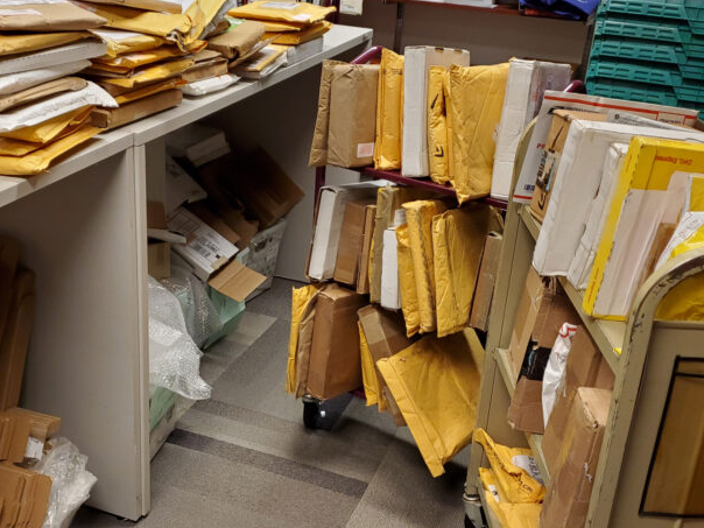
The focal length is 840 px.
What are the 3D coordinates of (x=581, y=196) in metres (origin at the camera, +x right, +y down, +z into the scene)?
(0.37, -0.11, 1.37)

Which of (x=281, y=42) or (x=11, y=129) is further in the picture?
(x=281, y=42)

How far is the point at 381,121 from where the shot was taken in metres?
2.05

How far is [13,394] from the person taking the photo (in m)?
1.78

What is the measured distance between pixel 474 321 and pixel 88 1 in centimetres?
113

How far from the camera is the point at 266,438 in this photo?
2278 millimetres

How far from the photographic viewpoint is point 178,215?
2670 mm

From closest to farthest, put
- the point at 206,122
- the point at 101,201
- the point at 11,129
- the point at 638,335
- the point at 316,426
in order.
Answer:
1. the point at 638,335
2. the point at 11,129
3. the point at 101,201
4. the point at 316,426
5. the point at 206,122

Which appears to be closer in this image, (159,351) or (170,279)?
(159,351)

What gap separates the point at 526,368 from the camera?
1.58 metres

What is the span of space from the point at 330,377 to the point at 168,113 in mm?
790

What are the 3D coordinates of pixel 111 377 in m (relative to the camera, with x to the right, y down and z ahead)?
(-0.52, 0.24, 1.79)

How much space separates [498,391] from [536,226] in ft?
1.56

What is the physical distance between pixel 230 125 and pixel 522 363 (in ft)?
5.80

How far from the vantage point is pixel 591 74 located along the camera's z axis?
2652mm

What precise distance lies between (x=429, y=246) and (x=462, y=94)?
36cm

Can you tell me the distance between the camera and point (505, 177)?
1.91 meters

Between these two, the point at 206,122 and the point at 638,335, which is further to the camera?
the point at 206,122

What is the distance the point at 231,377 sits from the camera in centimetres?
256

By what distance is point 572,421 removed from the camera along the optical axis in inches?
50.3

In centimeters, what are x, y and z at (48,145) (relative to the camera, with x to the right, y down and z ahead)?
(-51, -20, 138)

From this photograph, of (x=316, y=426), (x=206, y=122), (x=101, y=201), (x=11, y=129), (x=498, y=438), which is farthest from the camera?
(x=206, y=122)

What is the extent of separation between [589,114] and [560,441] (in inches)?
22.7
